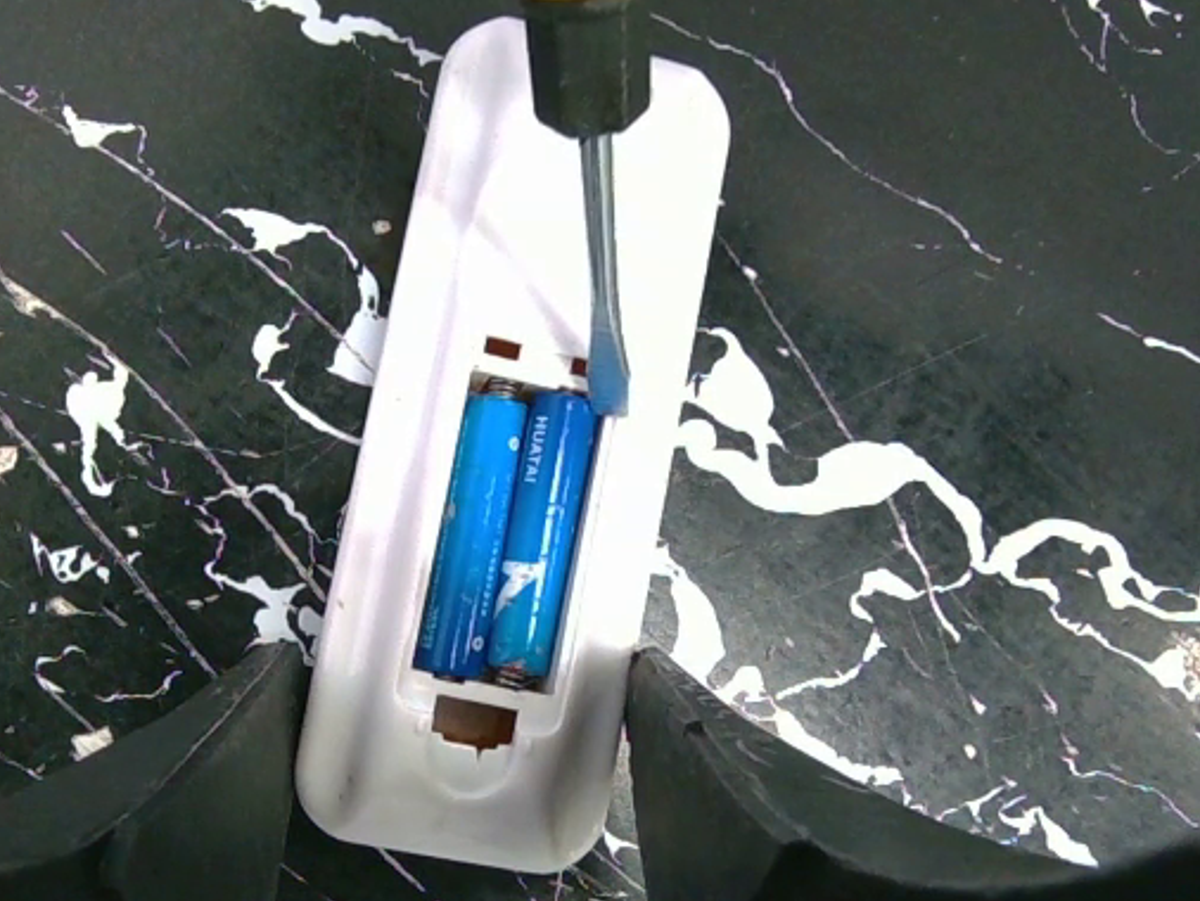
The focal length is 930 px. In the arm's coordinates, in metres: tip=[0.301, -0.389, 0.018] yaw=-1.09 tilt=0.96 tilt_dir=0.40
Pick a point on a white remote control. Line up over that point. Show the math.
White remote control: at (475, 786)
Spot straight below the gripper: (461, 671)
Offset right in the image: about 0.001 m
Offset up in the image: about -0.016 m
Image right, in the arm's axes = (cos(yaw), sin(yaw)) = (cos(-1.09), sin(-1.09)) = (0.462, -0.887)
Image up, in the arm's axes = (-sin(yaw), cos(yaw)) = (0.887, 0.462)
Move = offset right * image right + offset up * image up = 0.001 * (0.462, -0.887) + (-0.016) * (0.887, 0.462) = (-0.014, -0.008) m
Goal = tip + move = (0.301, -0.389) + (-0.014, -0.008) = (0.287, -0.397) m
Distance to move = sqrt((-0.014)^2 + (-0.008)^2) = 0.016 m
Lined up to begin with (within 0.02 m)? 0.016 < 0.02, so yes
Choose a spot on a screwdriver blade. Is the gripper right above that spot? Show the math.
Screwdriver blade: at (598, 259)
Spot straight below the gripper: (461, 671)
Offset right in the image: about 0.013 m
Offset up in the image: about 0.054 m
Image right, in the arm's axes = (cos(yaw), sin(yaw)) = (cos(-1.09), sin(-1.09)) = (0.462, -0.887)
Image up, in the arm's axes = (-sin(yaw), cos(yaw)) = (0.887, 0.462)
Move = offset right * image right + offset up * image up = 0.013 * (0.462, -0.887) + 0.054 * (0.887, 0.462) = (0.054, 0.013) m
Goal = tip + move = (0.301, -0.389) + (0.054, 0.013) = (0.355, -0.376) m
Distance to move = sqrt(0.054^2 + 0.013^2) = 0.056 m
Lined up (within 0.02 m)? 0.056 >= 0.02, so no
